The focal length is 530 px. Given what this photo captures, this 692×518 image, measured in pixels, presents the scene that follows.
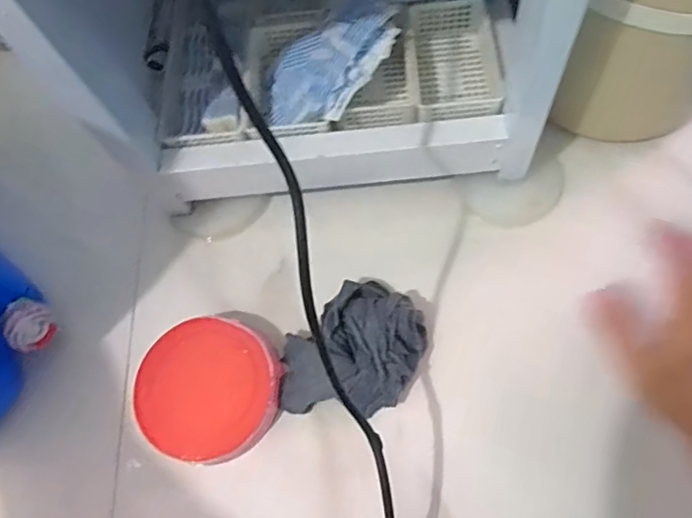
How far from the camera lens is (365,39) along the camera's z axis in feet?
1.459

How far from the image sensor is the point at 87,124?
1.332ft

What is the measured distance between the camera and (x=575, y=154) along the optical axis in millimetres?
524

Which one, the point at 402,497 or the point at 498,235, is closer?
the point at 402,497

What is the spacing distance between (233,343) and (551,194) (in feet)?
1.089

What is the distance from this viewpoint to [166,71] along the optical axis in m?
0.503

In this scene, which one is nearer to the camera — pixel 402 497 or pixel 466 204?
pixel 402 497

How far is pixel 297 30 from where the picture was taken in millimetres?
505

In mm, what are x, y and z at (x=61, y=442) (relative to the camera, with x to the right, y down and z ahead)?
(-251, 162, 488)

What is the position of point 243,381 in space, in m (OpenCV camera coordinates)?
(-0.086, 0.103, 0.454)

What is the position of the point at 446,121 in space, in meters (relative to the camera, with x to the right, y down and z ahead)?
(0.088, -0.121, 0.453)

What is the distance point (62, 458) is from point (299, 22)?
45.3 cm

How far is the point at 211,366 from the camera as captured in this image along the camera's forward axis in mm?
463

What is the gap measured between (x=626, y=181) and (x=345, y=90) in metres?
0.284

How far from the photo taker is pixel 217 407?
0.454m

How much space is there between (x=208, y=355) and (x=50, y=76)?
24.3cm

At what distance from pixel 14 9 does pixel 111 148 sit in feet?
0.448

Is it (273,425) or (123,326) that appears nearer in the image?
(273,425)

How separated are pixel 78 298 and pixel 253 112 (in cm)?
34.4

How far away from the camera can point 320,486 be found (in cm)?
44.3

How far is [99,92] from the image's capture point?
383 millimetres
